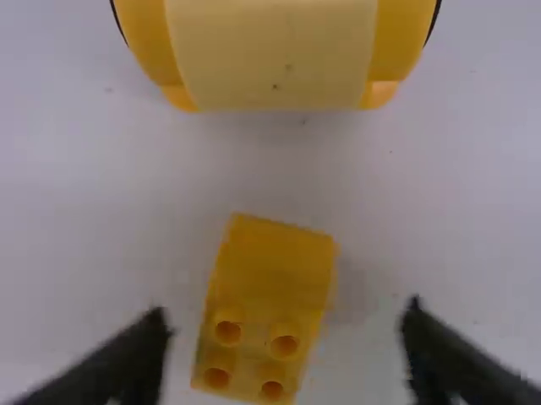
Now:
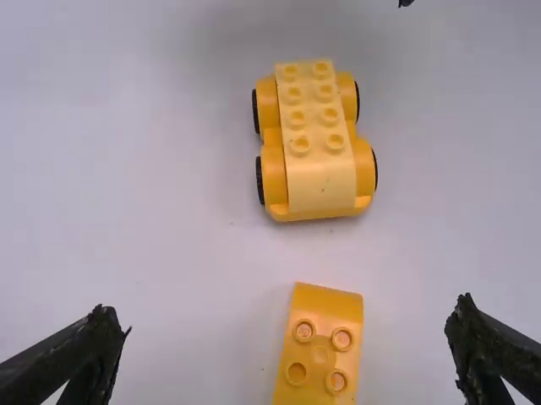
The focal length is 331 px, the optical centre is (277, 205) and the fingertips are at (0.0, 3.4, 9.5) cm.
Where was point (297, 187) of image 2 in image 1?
[201, 53]
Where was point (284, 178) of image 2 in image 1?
[164, 29]
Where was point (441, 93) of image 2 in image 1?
out of view
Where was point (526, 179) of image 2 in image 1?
out of view
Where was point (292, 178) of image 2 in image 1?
[181, 32]
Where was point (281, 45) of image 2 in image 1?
out of view
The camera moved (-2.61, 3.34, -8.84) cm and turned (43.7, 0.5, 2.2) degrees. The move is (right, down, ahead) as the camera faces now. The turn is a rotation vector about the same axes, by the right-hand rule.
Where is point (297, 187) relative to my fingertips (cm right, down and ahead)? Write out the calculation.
In image 1: (201, 53)
Lens distortion: small
Corrected for the turn = (201, 53) rotated by (-43.7, -0.5, -2.2) degrees = (200, 322)
Shift in y = 322 - 187 = 135 px
Pixels from centre = 322 - 205 = 117 px
Depth = (focal length * move down - pixels from centre * move ahead) / shift = (331 * 3.34 - 117 * (-8.84)) / 135 = (1105.54 - (-1034.28)) / 135 = 2139.82 / 135 = 15.9 cm
Right of the camera = (x - centre x) * depth / focal length = (297 - 277) * 15.9 / 331 = 1.0 cm
Down from the camera = (y - centre y) * depth / focal length = (187 - 205) * 15.9 / 331 = -0.9 cm
Offset = (right, down, depth) - fingertips = (1.0, -0.9, 15.9) - (0.0, 3.4, 9.5) = (1.0, -4.3, 6.4) cm
Between the fingers? no
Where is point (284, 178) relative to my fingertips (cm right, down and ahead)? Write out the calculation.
In image 1: (164, 29)
Lens distortion: small
Corrected for the turn = (164, 29) rotated by (-43.7, -0.5, -2.2) degrees = (168, 302)
Shift in y = 302 - 178 = 124 px
Pixels from centre = 302 - 205 = 97 px
Depth = (focal length * move down - pixels from centre * move ahead) / shift = (331 * 3.34 - 97 * (-8.84)) / 124 = (1105.54 - (-857.48)) / 124 = 1963.02 / 124 = 15.8 cm
Right of the camera = (x - centre x) * depth / focal length = (284 - 277) * 15.8 / 331 = 0.3 cm
Down from the camera = (y - centre y) * depth / focal length = (178 - 205) * 15.8 / 331 = -1.3 cm
Offset = (right, down, depth) - fingertips = (0.3, -1.3, 15.8) - (0.0, 3.4, 9.5) = (0.3, -4.7, 6.3) cm
Between the fingers? no
